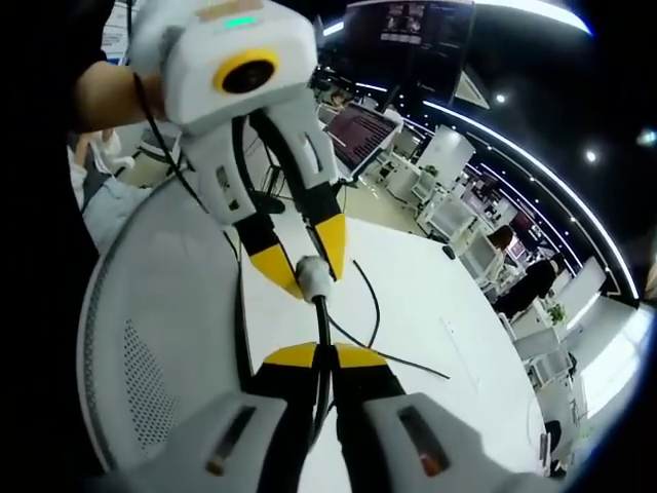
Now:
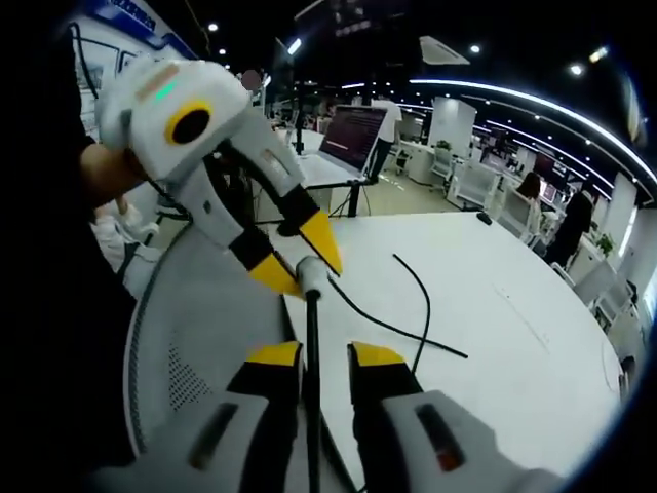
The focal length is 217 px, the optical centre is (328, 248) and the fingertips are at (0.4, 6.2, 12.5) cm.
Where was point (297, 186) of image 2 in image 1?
[325, 182]
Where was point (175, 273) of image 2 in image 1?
[145, 229]
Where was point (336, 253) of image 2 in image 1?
[340, 259]
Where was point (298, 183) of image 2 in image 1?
[327, 179]
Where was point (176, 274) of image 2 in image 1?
[146, 230]
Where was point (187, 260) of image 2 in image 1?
[161, 215]
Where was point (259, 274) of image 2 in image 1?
[260, 262]
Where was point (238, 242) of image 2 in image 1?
[245, 223]
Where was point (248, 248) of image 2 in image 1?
[256, 233]
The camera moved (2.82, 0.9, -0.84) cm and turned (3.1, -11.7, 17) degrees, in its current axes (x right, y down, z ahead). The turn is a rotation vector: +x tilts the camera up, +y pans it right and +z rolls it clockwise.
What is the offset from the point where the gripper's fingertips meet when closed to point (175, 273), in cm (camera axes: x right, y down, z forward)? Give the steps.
In image 1: (145, 229)
Lens distortion: too large to triangulate
Depth ≈ 17.0 cm
Right of the camera ≈ -14.8 cm
Down from the camera ≈ 2.4 cm
Offset = (right, down, depth) - fingertips = (-14.8, 2.4, 17.0) - (0.4, 6.2, 12.5) = (-15.2, -3.8, 4.5) cm
Is that point where the fingertips would close? no
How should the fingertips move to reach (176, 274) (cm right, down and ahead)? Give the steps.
In image 1: (146, 230)
Lens distortion: too large to triangulate
Depth ≈ 17.1 cm
Right of the camera ≈ -14.7 cm
Down from the camera ≈ 2.5 cm
Offset = (right, down, depth) - fingertips = (-14.7, 2.5, 17.1) - (0.4, 6.2, 12.5) = (-15.1, -3.7, 4.6) cm
Is that point where the fingertips would close? no
